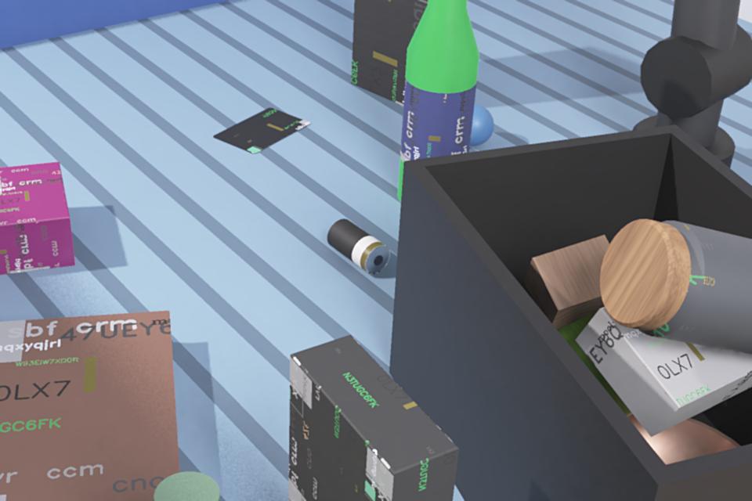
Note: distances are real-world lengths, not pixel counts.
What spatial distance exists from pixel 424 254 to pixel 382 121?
0.456 metres

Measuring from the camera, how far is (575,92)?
4.047 ft

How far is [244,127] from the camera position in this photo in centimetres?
112.6

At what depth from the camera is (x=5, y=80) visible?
1.192 m

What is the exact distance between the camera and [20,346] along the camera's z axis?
0.782 meters

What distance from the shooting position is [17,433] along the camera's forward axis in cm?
71.0

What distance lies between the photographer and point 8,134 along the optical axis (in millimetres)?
1093

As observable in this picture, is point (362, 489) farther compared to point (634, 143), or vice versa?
point (634, 143)

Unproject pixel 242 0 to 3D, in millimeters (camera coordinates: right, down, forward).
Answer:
(-163, -306, 1414)

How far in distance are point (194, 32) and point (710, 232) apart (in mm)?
843

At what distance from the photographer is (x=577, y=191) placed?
0.779m

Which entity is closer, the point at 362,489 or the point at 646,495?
the point at 646,495

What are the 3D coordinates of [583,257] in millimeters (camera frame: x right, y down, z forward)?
(125, 4, 692)

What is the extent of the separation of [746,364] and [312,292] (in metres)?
0.355

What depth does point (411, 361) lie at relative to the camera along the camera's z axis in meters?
0.771

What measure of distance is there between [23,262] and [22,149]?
0.208m

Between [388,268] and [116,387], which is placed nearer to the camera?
[116,387]
